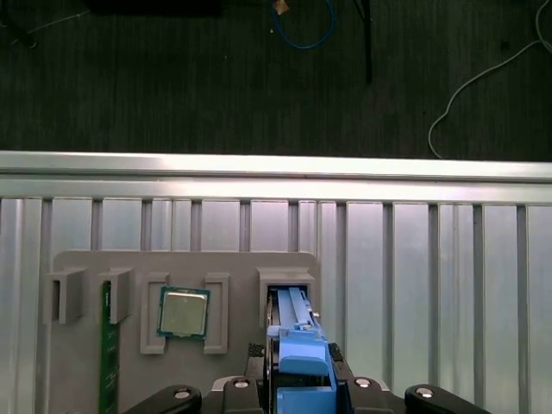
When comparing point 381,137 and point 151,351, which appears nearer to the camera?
point 151,351

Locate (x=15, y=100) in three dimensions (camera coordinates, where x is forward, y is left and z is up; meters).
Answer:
(1.080, 0.836, 0.355)

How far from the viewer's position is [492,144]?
116.6 cm

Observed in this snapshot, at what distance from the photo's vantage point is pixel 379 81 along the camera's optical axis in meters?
1.150

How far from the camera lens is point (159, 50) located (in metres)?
1.110

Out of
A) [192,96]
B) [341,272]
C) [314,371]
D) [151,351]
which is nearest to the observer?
[314,371]

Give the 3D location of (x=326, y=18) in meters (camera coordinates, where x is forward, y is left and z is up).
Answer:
(1.148, -0.170, 0.653)

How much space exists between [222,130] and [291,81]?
0.282m

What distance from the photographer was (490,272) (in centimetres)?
29.0

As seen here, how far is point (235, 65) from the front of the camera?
1.123 meters

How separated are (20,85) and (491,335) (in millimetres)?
1378

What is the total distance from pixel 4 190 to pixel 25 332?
0.373 ft

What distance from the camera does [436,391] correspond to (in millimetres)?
108

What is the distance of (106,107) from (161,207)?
0.997 meters

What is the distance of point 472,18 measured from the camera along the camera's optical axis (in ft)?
3.884

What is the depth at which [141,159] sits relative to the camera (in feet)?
0.899

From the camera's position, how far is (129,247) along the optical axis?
0.888 ft

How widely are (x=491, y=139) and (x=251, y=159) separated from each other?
1187 mm

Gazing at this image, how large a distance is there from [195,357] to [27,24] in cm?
131.9

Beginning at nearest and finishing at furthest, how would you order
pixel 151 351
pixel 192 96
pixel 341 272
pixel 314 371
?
pixel 314 371 < pixel 151 351 < pixel 341 272 < pixel 192 96

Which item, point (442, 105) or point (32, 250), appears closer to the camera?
point (32, 250)

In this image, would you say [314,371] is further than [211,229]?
No

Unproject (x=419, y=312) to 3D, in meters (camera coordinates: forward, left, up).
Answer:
(0.285, -0.120, -0.085)
